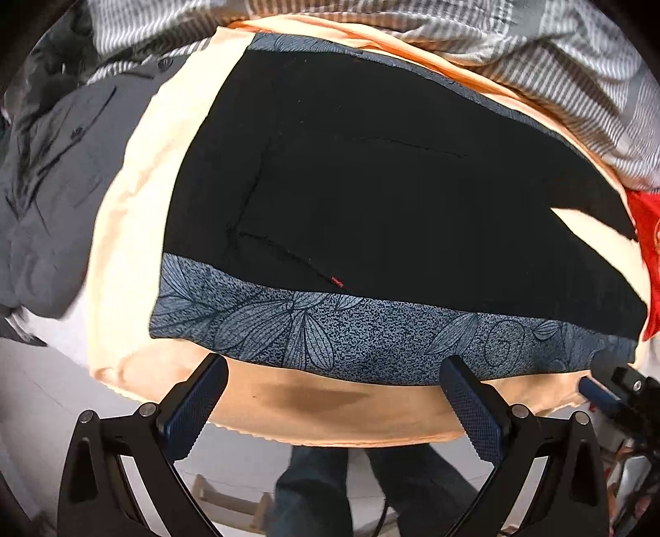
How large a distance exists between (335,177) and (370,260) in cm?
7.1

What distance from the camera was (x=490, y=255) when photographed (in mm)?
194

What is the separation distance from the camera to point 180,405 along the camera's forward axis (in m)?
0.069

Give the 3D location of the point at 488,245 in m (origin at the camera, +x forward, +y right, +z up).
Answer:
(0.196, 0.140, 0.029)

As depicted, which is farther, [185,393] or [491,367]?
[491,367]

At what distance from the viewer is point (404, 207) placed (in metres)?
0.192

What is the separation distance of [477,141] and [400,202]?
0.478 ft

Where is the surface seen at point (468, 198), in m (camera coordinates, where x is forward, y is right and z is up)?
(0.203, 0.126, 0.074)

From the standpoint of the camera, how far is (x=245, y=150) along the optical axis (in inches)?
7.21

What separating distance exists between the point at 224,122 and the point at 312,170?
0.330ft

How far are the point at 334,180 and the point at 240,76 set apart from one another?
0.173 m

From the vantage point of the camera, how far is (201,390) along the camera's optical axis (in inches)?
3.30

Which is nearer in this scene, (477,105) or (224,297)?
(224,297)

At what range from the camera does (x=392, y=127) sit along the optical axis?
0.207m

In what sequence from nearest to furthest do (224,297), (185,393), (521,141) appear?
(185,393)
(224,297)
(521,141)

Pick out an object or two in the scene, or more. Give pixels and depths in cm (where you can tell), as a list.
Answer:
- striped duvet (556, 70)
- grey jacket (49, 186)
- peach sheet (136, 206): 17.1 cm

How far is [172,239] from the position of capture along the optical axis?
0.167 metres

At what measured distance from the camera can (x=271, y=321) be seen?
0.554 ft
